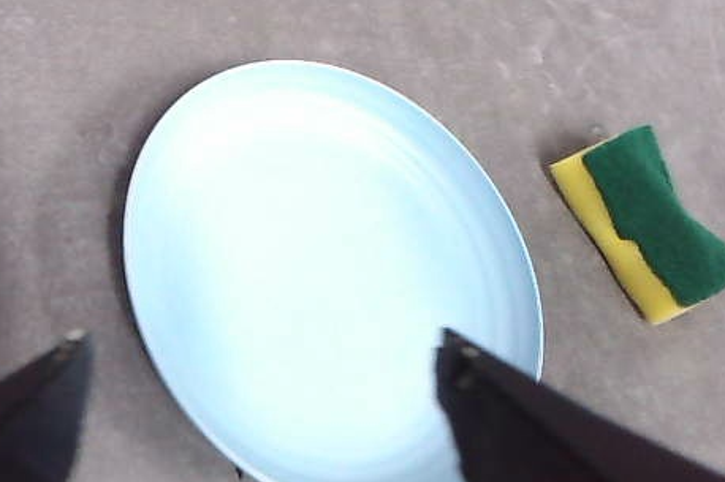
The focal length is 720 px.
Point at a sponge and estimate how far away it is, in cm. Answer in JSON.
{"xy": [667, 259], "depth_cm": 38.9}
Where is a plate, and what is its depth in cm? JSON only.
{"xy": [311, 223], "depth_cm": 33.3}
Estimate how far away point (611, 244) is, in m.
0.40
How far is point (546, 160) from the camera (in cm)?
43.3
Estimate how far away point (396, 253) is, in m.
0.35
